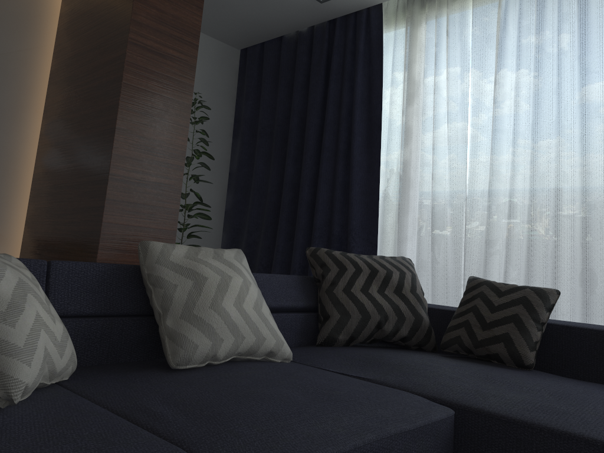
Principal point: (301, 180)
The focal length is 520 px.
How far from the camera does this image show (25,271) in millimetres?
1339

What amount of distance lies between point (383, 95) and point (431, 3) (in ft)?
2.30

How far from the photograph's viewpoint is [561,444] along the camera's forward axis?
130 cm

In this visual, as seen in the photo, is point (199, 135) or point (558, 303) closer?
point (558, 303)

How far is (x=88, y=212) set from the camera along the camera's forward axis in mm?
2801

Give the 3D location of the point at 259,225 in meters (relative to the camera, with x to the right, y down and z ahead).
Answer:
(-0.35, 0.37, 4.28)

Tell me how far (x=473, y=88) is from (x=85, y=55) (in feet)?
7.91

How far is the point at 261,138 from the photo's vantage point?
14.4 ft

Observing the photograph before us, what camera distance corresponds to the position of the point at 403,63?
12.2 feet

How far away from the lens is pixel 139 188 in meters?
2.84

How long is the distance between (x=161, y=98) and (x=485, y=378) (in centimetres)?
219

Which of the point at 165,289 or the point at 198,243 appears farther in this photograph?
the point at 198,243

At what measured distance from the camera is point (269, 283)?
7.43ft

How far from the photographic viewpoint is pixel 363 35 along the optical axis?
3846 millimetres

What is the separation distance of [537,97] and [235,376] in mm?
2345

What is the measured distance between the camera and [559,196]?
2806 millimetres

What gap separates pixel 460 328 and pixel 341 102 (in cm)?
210

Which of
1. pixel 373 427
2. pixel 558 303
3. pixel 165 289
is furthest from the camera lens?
pixel 558 303

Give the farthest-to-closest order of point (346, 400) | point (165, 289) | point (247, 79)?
point (247, 79)
point (165, 289)
point (346, 400)

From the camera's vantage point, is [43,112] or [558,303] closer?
[558,303]

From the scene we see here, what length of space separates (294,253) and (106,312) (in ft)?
7.59

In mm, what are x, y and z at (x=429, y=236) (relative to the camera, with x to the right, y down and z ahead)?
(813, 363, 3332)

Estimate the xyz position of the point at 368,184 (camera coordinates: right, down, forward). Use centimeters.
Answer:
(47, 3, 362)
